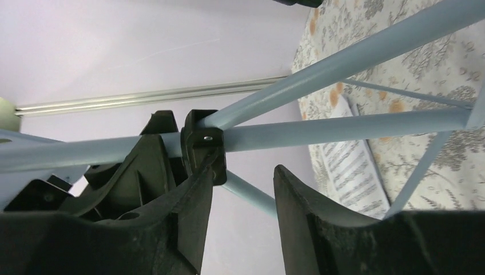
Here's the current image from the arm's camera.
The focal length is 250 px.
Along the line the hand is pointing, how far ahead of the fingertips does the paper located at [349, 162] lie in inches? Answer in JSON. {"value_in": 8.0}
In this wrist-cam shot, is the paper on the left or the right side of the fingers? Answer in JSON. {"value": "right"}
